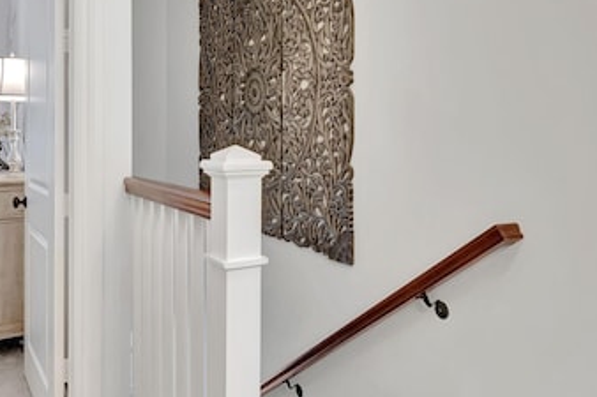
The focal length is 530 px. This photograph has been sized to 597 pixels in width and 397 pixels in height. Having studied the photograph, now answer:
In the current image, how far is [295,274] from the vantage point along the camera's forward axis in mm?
2687

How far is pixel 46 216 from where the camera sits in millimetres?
1968

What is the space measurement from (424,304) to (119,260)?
1.10 meters

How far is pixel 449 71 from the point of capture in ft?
5.95

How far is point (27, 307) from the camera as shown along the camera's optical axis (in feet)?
7.96

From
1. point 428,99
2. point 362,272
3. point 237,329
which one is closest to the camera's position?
point 237,329

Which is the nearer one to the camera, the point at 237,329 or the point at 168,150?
the point at 237,329

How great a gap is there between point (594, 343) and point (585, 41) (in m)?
0.81

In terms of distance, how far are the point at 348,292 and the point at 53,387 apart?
121 centimetres

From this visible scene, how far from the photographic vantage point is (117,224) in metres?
1.79

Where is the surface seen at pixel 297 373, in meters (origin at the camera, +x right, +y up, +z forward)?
(-0.01, -0.80, 2.53)

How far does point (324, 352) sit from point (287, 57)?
1411 millimetres

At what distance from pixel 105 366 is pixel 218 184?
1033 millimetres

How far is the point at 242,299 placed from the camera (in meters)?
1.18

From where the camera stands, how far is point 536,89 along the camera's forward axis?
61.8 inches

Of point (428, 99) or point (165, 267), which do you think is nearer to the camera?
point (165, 267)

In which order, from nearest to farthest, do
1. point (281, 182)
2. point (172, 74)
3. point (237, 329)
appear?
point (237, 329) → point (281, 182) → point (172, 74)

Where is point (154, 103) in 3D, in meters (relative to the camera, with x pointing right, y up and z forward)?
(-1.14, 0.75, 4.01)

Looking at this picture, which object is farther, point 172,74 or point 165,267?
point 172,74

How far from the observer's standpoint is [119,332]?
1.84 metres

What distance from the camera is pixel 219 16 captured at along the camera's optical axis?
3249mm

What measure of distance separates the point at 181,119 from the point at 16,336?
1.81m

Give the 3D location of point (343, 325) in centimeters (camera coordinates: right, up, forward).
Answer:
(19, -55, 239)
